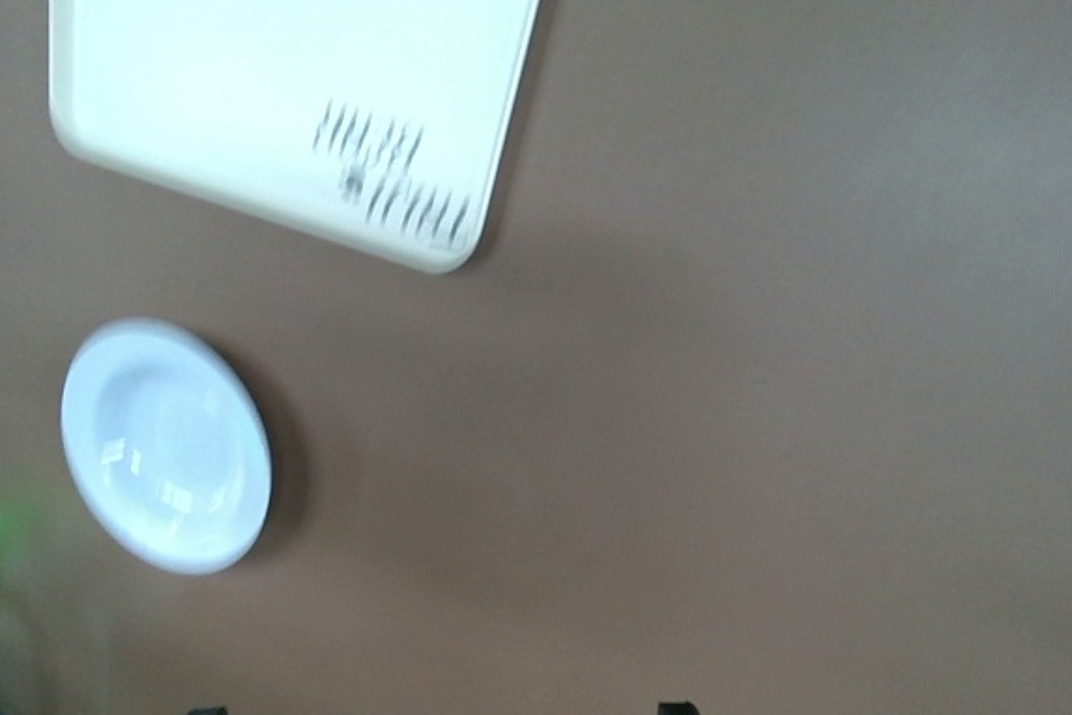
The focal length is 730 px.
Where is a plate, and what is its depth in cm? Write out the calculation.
Position in the image: (163, 435)
Opposite edges: (106, 326), (225, 565)
Size in pixels = √((225 − 106)² + (565 − 326)²) = 267 px
Physical size ≈ 22.8 cm
Depth = focal length × physical size / size in pixels = 730 × 22.8 / 267 = 62.3 cm
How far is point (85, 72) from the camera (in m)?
0.570
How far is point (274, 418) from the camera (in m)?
0.619
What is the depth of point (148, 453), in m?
0.666
